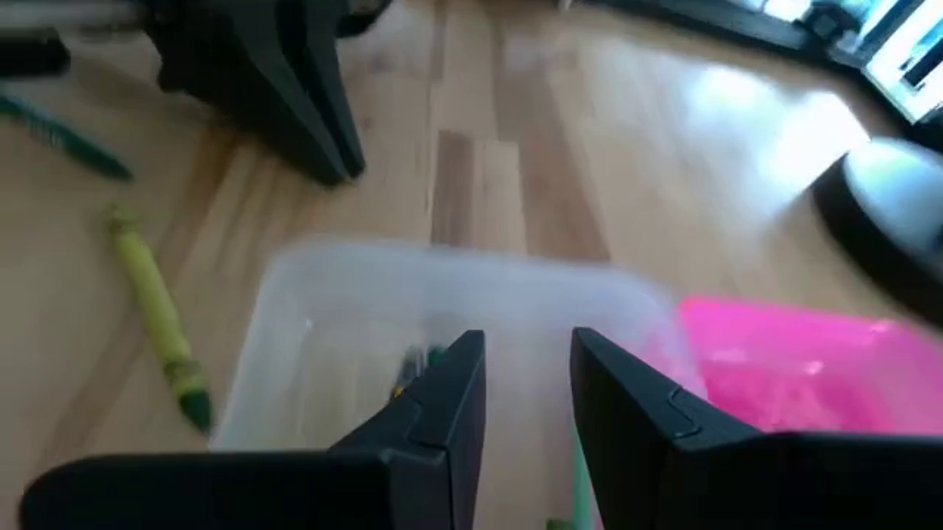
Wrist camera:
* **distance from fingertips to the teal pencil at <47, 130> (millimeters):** 205
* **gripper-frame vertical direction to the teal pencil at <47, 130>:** up
